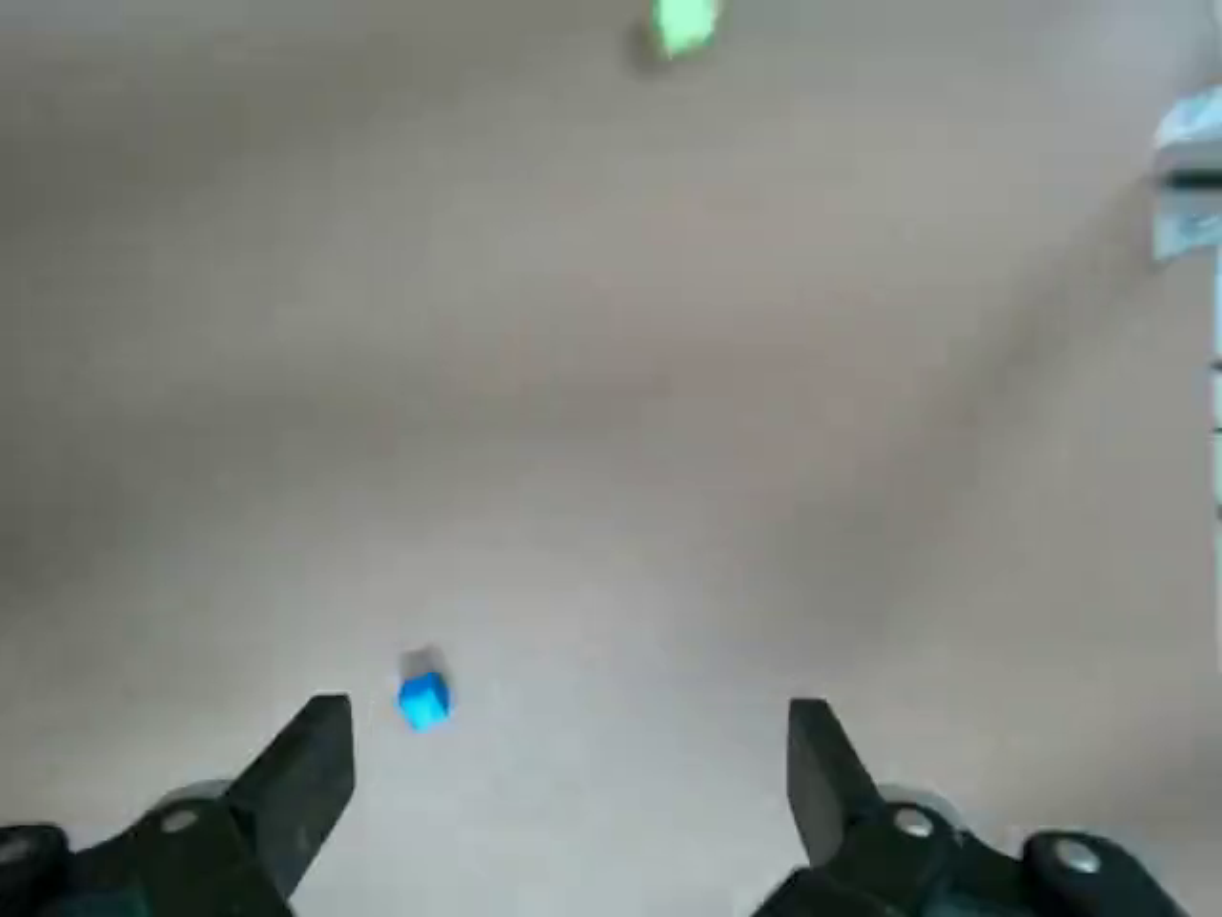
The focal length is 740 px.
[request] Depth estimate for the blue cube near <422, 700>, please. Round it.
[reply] The blue cube near <422, 700> sits about 39 centimeters away.
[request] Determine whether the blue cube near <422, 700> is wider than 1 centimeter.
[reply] Yes.
